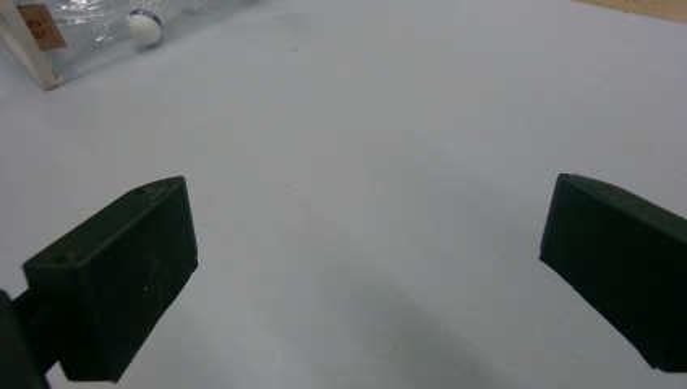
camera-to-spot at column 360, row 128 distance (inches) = 8.8
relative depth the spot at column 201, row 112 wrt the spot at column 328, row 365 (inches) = 4.4
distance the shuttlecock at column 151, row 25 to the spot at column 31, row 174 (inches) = 6.3
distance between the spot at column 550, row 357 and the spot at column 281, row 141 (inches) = 6.9
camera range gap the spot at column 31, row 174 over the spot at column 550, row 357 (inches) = 3.6
